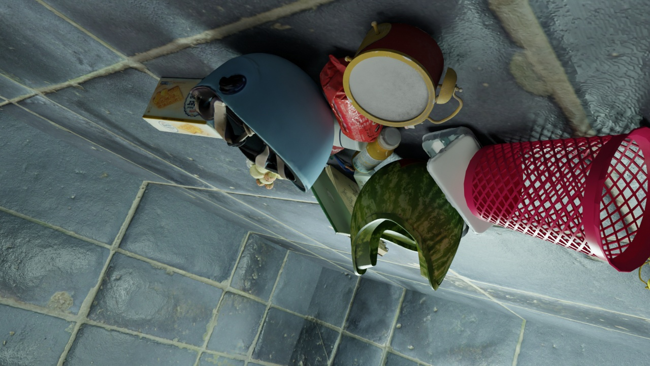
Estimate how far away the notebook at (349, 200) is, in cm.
116.6
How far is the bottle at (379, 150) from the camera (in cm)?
91.1
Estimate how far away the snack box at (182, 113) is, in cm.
97.6
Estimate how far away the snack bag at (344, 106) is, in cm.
72.6
